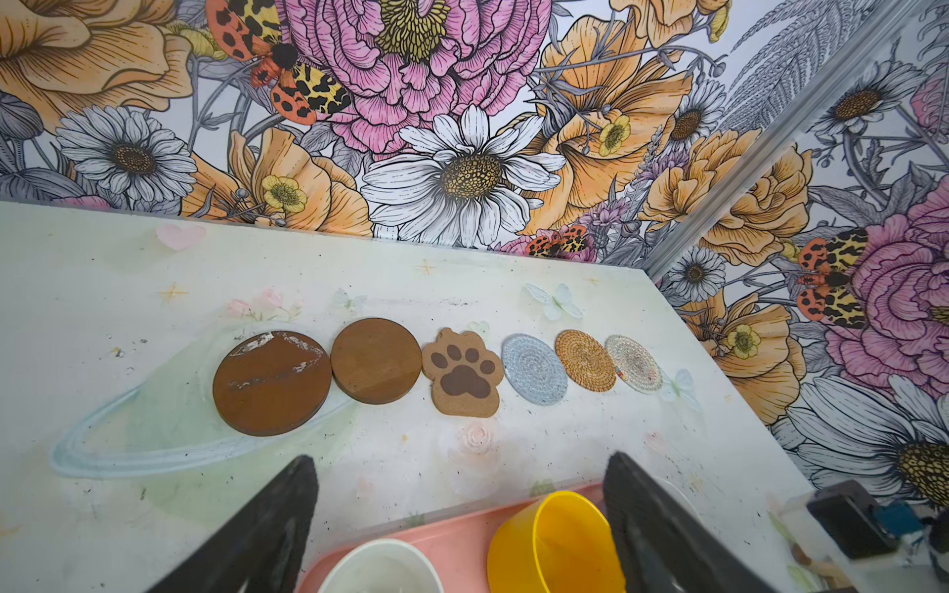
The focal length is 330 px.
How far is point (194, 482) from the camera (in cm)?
28.4
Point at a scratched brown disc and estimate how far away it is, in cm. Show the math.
Location: (272, 382)
Edges: (260, 334), (284, 432)
Apparent size = sqrt((284 - 260)^2 + (432 - 334)^2) = 101 px
Real size ≈ 10.9 cm
Depth = focal length * real size / apparent size = 330 * 10.9 / 101 = 35.6 cm
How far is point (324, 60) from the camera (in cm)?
39.7
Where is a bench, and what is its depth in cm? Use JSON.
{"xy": [153, 287], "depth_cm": 38.1}
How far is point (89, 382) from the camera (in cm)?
30.3
